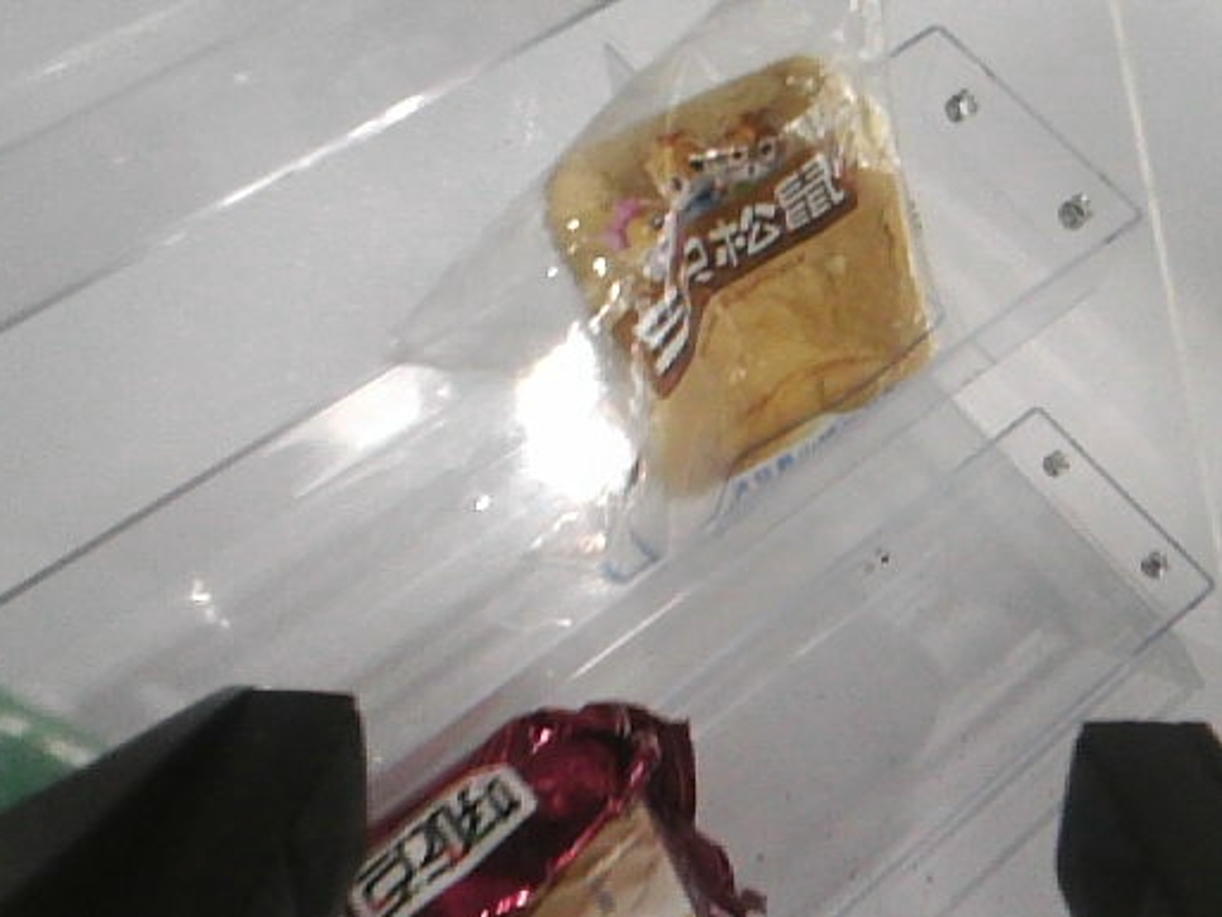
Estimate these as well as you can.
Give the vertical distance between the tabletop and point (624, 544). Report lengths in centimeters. It's 11.9 cm up.
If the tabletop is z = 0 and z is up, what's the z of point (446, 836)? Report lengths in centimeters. Its height is 12.6 cm.
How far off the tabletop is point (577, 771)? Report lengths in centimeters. It's 12.8 cm up.
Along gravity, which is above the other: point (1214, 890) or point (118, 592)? Point (1214, 890) is higher.
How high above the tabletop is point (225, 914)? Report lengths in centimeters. It's 27.7 cm up.
